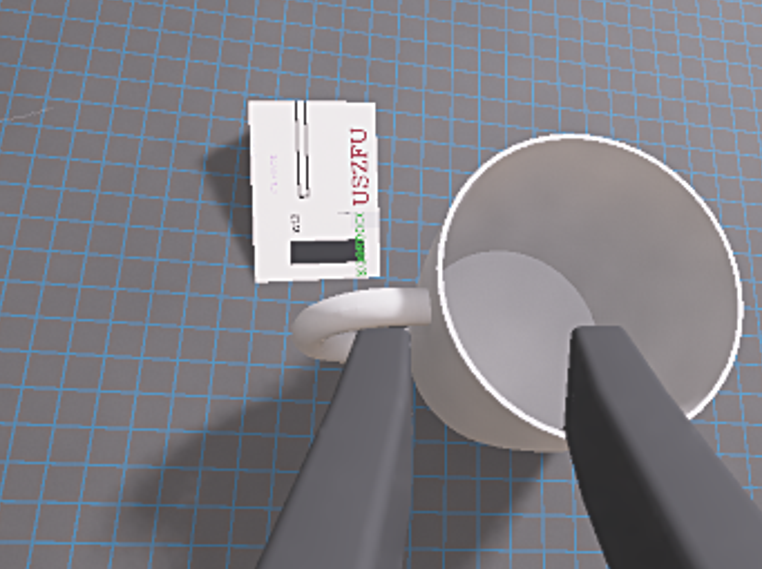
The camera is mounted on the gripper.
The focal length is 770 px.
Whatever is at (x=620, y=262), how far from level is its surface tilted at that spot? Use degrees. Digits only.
85
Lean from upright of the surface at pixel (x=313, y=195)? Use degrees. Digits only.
70
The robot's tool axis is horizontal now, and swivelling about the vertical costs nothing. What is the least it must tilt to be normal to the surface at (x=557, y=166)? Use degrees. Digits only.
2
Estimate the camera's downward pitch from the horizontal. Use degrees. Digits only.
72
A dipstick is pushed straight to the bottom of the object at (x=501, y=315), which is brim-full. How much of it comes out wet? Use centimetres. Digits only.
7.9
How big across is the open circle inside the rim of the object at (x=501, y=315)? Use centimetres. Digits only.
8.1
